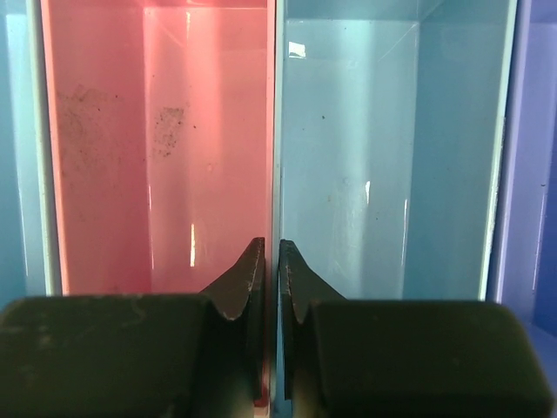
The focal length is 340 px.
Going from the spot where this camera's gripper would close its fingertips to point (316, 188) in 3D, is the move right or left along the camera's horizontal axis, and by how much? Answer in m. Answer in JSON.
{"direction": "right", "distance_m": 0.024}

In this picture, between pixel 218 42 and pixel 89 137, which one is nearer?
pixel 89 137

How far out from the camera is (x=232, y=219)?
0.628 ft

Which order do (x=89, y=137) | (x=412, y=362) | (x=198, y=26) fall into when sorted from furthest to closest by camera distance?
(x=198, y=26), (x=89, y=137), (x=412, y=362)

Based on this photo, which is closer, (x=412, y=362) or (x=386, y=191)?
(x=412, y=362)

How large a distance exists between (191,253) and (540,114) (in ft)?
0.669

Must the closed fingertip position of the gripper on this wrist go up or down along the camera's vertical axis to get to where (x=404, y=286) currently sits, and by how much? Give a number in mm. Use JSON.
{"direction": "down", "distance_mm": 28}

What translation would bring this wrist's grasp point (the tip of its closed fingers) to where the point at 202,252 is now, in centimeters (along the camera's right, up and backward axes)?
(-4.1, -0.7, -4.5)

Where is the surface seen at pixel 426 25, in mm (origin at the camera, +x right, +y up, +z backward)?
(80, 101, -186)

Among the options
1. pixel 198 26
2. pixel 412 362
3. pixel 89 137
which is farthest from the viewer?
pixel 198 26

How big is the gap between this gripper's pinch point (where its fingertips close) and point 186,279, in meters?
0.071

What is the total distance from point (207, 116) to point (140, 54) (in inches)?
1.92

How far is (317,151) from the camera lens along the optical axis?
0.648ft

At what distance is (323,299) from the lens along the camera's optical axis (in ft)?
0.276

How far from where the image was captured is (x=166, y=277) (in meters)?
0.194

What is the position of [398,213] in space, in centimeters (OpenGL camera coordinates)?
(7.0, -0.3, -20.0)

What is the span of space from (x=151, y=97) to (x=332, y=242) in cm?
13.2

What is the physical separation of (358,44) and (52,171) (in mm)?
168

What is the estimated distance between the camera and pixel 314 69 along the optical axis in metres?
0.194

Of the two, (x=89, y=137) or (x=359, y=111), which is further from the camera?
(x=359, y=111)

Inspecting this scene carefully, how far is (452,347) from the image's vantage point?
0.031 m

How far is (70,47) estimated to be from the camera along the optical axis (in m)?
0.148

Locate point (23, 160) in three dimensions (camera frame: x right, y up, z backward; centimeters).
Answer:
(-15.3, 2.9, -20.2)

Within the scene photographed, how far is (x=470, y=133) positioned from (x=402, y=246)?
71mm

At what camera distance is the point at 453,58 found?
0.577ft

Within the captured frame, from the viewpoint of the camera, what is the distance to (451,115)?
7.02 inches

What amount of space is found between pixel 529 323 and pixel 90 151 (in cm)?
24.6
